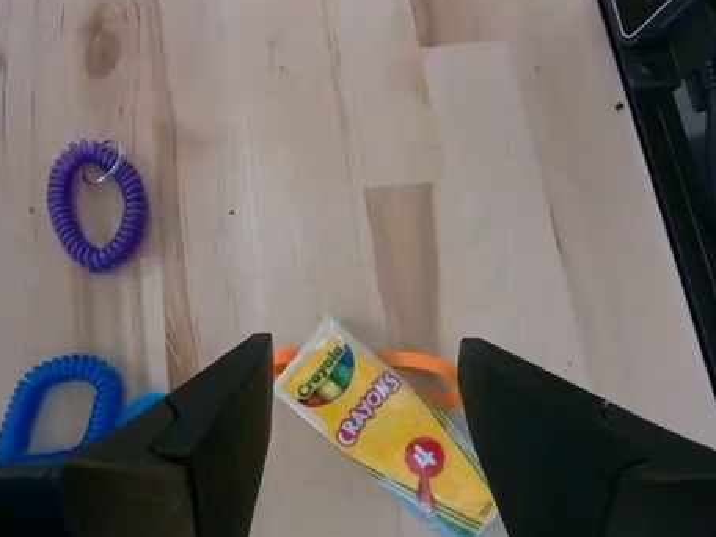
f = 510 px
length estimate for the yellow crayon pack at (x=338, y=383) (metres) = 0.095
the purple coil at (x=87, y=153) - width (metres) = 0.042
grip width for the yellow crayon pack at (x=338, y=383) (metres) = 0.034
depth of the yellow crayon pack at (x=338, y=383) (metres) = 0.198
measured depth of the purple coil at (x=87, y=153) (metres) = 0.232
